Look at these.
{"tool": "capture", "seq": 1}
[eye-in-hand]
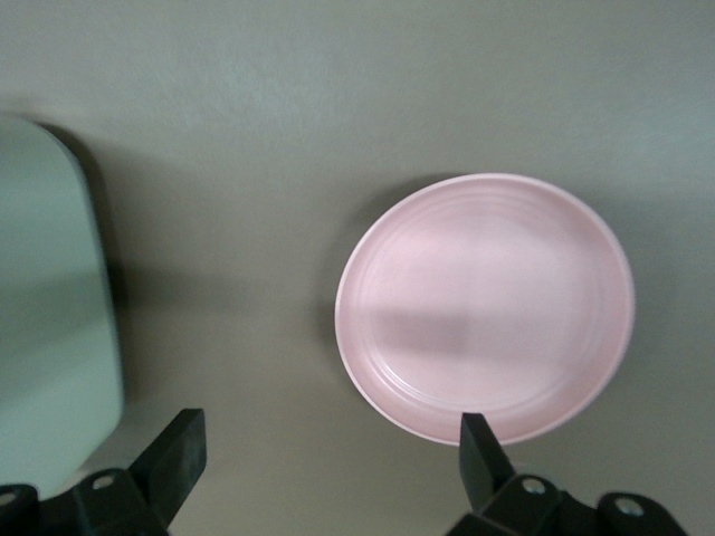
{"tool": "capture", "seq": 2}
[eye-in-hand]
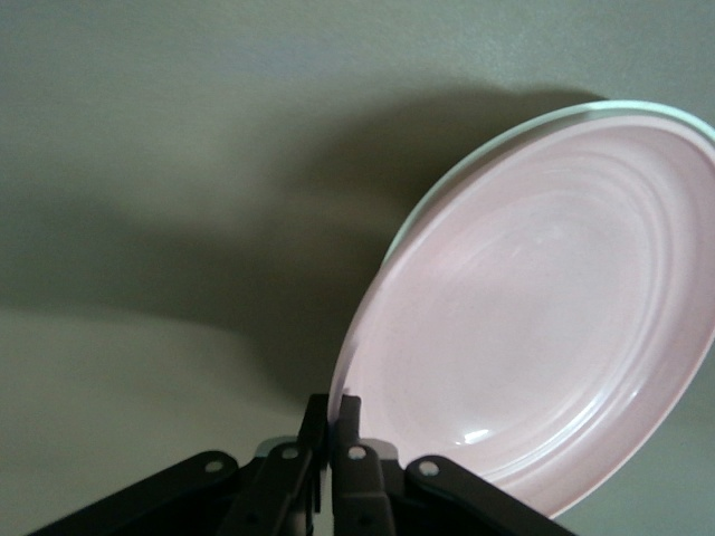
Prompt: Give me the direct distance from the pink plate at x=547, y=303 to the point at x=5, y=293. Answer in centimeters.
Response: 24.0

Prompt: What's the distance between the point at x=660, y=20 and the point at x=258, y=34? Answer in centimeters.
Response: 16.4

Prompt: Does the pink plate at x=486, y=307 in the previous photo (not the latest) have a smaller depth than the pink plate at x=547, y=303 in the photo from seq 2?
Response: nope

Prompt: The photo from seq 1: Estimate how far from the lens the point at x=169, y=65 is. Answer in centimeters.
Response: 28.0

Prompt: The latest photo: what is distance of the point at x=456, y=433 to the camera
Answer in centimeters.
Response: 20.9

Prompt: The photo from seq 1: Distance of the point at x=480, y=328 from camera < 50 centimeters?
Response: yep

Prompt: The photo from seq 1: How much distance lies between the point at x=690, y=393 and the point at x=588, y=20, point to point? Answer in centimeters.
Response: 27.9

